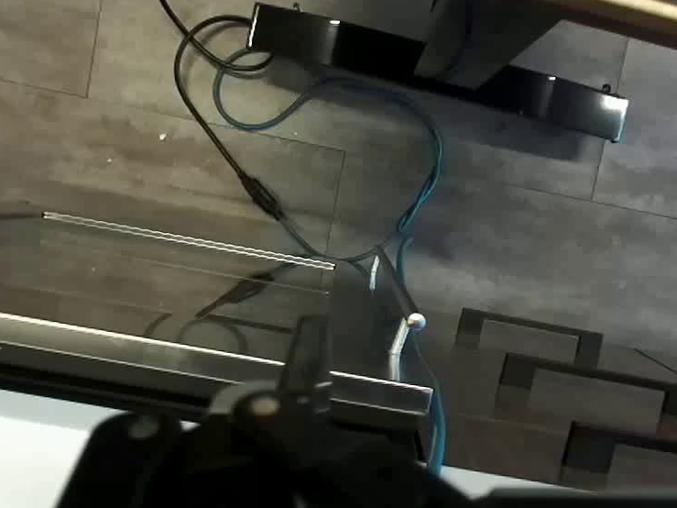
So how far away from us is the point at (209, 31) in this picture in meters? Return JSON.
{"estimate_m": 1.25}

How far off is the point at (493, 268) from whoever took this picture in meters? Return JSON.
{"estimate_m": 1.26}

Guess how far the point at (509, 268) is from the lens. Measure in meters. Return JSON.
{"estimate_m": 1.26}

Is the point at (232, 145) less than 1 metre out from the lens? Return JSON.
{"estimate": false}

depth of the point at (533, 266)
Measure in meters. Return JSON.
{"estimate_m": 1.26}

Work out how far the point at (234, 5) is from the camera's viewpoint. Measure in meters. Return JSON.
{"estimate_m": 1.24}

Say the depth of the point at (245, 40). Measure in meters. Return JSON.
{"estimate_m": 1.25}

